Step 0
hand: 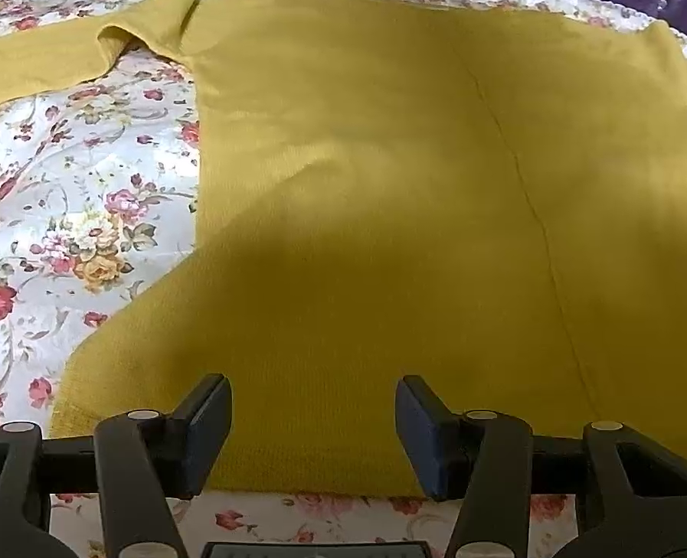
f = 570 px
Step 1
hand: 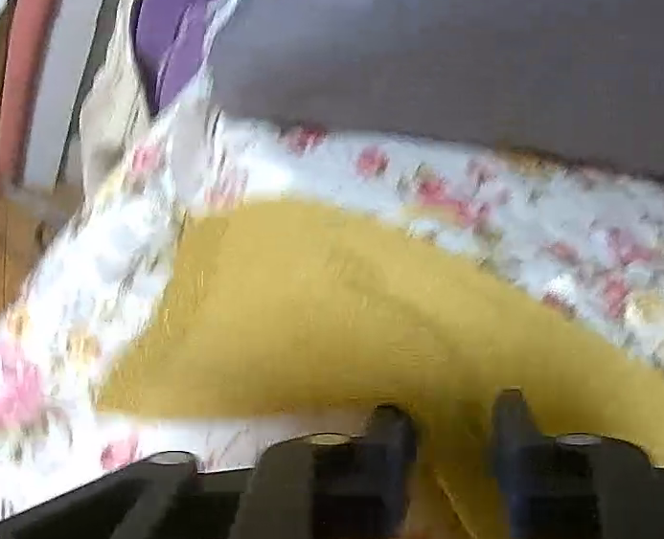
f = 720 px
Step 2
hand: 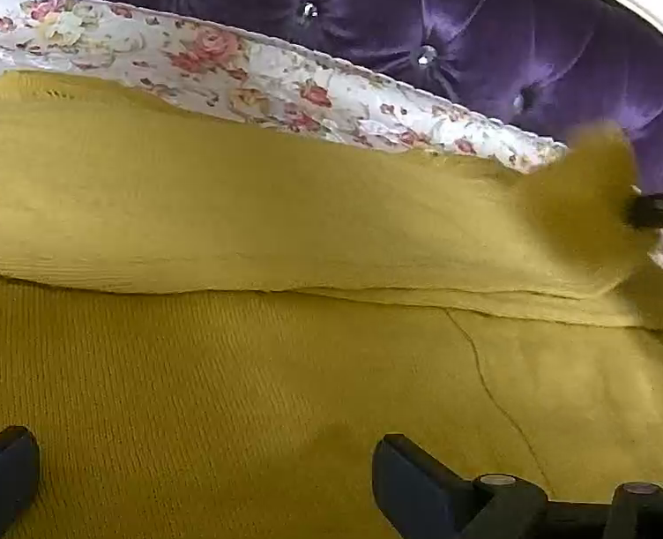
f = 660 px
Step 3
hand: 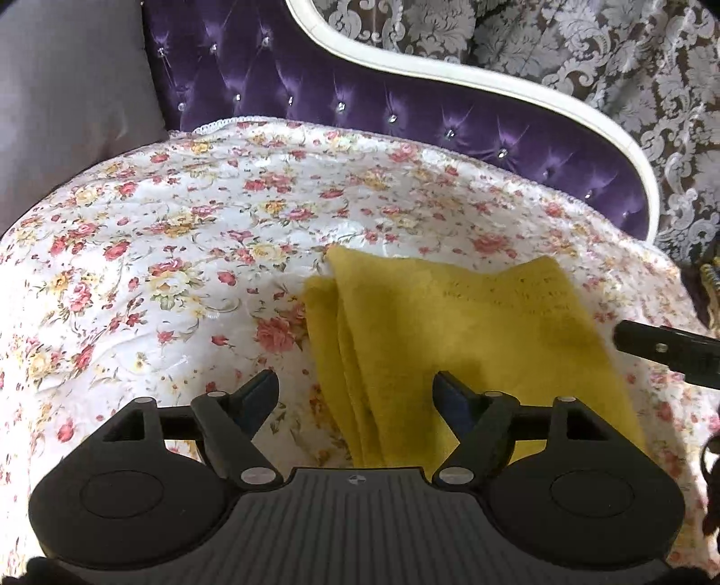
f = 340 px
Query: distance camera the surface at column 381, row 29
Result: 44.9 cm
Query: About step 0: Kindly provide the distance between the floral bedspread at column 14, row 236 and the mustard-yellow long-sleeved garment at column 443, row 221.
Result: 22.2 cm
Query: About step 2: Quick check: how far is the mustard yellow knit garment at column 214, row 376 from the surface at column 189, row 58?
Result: 27.4 cm
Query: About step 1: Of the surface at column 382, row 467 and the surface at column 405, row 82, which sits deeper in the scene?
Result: the surface at column 405, row 82
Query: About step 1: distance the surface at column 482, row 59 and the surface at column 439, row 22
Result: 2.1 cm
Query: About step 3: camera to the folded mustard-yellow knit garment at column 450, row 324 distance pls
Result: 18.4 cm
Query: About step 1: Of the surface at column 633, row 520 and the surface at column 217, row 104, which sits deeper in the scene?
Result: the surface at column 217, row 104
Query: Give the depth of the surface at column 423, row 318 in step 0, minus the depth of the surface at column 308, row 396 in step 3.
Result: 7.8 cm
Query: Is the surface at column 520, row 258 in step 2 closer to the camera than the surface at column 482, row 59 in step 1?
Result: no
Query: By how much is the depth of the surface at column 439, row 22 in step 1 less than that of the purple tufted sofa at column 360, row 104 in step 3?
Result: 27.8 cm
